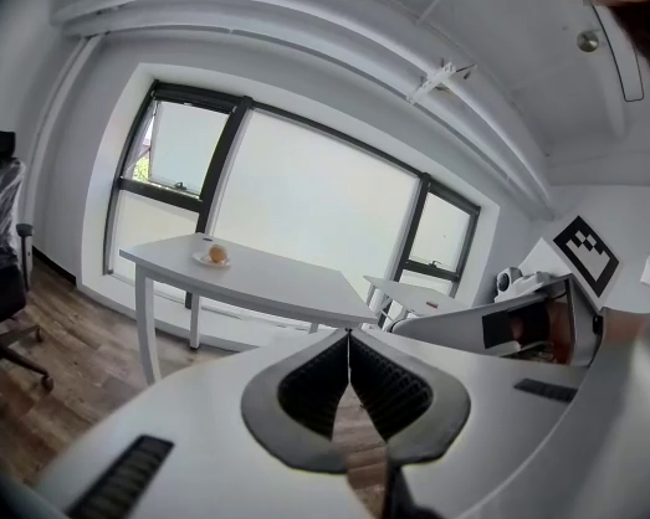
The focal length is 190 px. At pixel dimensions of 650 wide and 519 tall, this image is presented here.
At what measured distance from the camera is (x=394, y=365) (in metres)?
0.074

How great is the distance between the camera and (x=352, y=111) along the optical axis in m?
1.006

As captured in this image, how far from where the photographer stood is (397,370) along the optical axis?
2.86 inches

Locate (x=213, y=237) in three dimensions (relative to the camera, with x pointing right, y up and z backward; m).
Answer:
(-0.646, 0.112, -1.012)

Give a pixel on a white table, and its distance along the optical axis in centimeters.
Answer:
[285, 284], 70.6 centimeters

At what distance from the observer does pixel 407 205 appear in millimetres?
1595

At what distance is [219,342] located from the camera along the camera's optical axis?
1.215m

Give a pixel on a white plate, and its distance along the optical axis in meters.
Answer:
(201, 261), 0.635 meters

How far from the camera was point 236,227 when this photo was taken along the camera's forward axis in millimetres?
1394

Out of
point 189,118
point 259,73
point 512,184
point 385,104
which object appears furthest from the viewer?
point 512,184

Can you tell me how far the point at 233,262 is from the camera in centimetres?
75.6

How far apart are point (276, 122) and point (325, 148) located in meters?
0.446

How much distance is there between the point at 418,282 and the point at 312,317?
61.10 inches

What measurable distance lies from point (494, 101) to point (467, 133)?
1.318 feet

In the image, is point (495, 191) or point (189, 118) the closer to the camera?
point (189, 118)

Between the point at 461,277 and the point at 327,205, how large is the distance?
170.4 cm

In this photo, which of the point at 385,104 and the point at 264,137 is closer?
the point at 385,104

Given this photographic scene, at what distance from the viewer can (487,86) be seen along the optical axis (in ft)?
2.397

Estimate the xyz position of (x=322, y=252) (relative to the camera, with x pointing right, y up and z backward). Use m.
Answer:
(-0.022, 0.056, -1.558)
